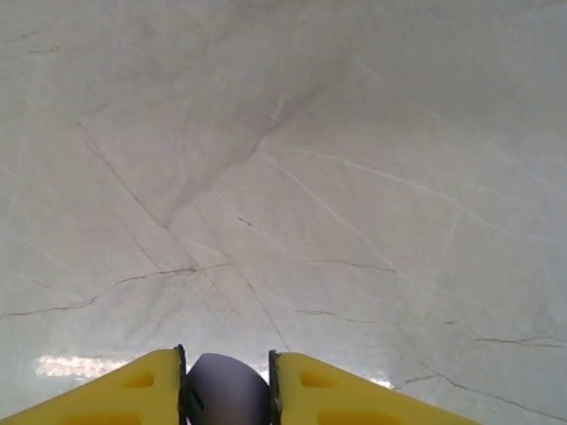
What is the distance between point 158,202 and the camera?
160 mm

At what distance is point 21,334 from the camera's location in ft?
0.563

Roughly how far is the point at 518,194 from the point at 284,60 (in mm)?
77

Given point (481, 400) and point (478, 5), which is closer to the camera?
point (478, 5)

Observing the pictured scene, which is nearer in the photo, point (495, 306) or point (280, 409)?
point (280, 409)

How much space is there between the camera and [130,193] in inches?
6.28

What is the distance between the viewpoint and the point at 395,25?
147 mm

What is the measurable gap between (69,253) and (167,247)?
3.3 centimetres

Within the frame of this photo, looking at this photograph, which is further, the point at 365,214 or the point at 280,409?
the point at 365,214

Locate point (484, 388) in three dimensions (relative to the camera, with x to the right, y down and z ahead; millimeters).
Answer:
(61, 54, 171)

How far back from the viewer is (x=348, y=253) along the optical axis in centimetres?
16.2

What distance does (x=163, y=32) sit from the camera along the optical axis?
148mm

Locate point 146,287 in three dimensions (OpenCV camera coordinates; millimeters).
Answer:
(-44, 24, 166)

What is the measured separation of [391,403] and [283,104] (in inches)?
3.89

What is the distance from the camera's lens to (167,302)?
167mm

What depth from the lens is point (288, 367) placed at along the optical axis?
8.4 centimetres

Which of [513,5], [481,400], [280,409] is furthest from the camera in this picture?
[481,400]

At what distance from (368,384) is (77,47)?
0.127 meters

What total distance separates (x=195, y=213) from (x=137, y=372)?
84 millimetres

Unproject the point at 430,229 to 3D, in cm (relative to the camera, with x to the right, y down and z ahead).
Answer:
(4.3, 0.5, 16.0)

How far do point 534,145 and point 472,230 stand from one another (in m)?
0.029

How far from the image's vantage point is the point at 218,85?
0.152 metres

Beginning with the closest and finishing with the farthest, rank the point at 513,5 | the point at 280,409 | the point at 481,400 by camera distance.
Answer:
the point at 280,409, the point at 513,5, the point at 481,400
